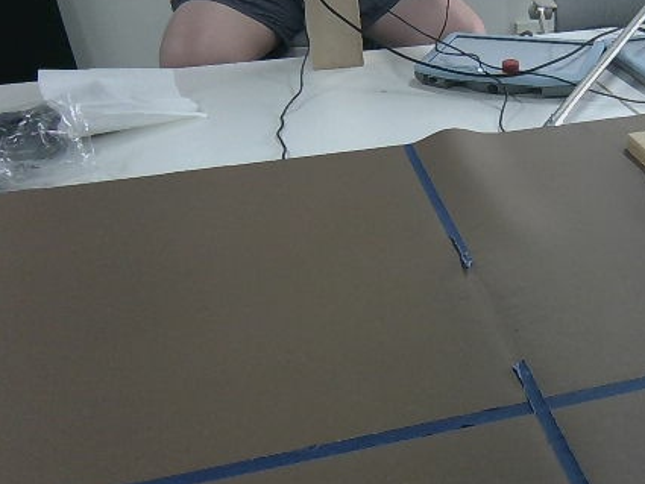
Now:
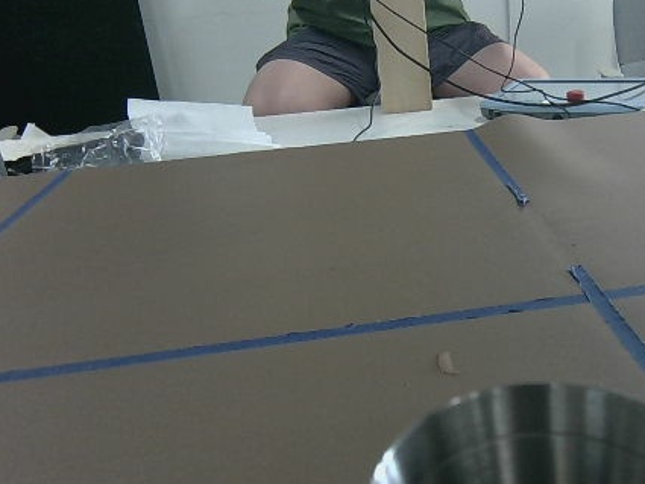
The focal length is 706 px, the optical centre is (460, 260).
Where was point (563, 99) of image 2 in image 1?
[498, 68]
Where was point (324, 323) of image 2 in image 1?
[286, 443]
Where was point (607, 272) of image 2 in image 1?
[549, 370]
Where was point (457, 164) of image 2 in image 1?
[400, 200]
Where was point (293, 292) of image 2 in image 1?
[252, 396]
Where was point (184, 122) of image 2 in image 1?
[101, 91]
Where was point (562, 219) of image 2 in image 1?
[505, 290]
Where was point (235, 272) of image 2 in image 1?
[191, 365]
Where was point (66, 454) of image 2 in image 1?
out of view
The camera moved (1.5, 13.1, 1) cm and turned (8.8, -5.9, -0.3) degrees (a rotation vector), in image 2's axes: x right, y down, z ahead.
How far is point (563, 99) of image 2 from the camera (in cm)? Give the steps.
In image 1: (498, 68)
Lens distortion: small
Without the rotation = (498, 68) rotated by (-8.8, 5.9, 0.3) degrees = (570, 180)
Disparity in y = 180 − 99 = 81 px
Pixels from centre = 180 − 260 = -80 px
Depth = (focal length × move down − pixels from centre × move ahead) ÷ disparity = (706 × 13.1 − (-80) × 1) ÷ 81 = (9248.6 − (-80)) ÷ 81 = 9328.6 ÷ 81 = 115.2 cm
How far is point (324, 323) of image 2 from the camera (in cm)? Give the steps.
In image 1: (286, 443)
Lens distortion: small
Without the rotation = (286, 443) rotated by (-8.8, 5.9, 0.3) degrees = (353, 559)
Disparity in y = 559 − 323 = 236 px
Pixels from centre = 559 − 260 = 299 px
Depth = (focal length × move down − pixels from centre × move ahead) ÷ disparity = (706 × 13.1 − 299 × 1) ÷ 236 = (9248.6 − 299) ÷ 236 = 8949.6 ÷ 236 = 37.9 cm
